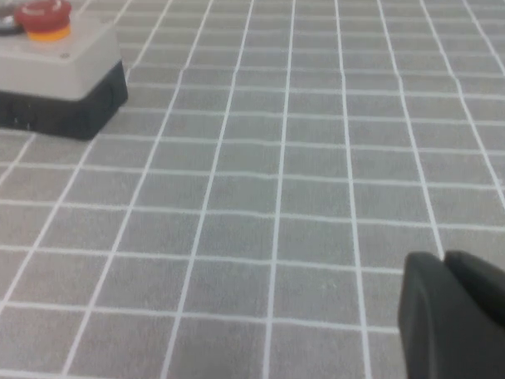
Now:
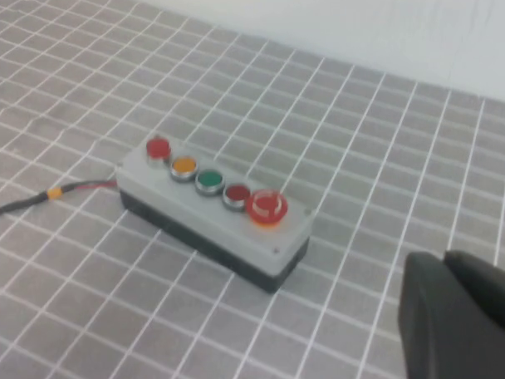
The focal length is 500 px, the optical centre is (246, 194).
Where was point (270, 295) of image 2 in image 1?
[87, 142]
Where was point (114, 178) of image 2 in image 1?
out of view
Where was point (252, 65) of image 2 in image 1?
out of view
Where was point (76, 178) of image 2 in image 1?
out of view
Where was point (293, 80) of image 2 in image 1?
out of view
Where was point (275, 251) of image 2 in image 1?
[63, 56]
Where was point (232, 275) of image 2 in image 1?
[32, 136]
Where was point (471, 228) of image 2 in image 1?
[310, 43]
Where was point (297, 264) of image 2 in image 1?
[119, 108]
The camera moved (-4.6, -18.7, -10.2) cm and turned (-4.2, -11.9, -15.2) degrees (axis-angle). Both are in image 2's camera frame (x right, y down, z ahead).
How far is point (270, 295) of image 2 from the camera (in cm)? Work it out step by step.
Same point in image 1: (87, 142)
Lens distortion: small
Corrected for the turn = (87, 142) rotated by (4.2, 11.9, 15.2) degrees = (216, 82)
Disparity in y = 82 - 295 = -213 px
Pixels from centre = 82 - 194 = -112 px
Depth = (focal length × move down - pixels from centre × move ahead) / disparity = (500 × (-18.7) - (-112) × (-10.2)) / (-213) = (-9350 - 1142.4) / (-213) = -10492.4 / (-213) = 49.3 cm
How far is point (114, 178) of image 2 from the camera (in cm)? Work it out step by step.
Same point in image 1: out of view, so can't triangulate
Depth by eye ≈ 60.3 cm
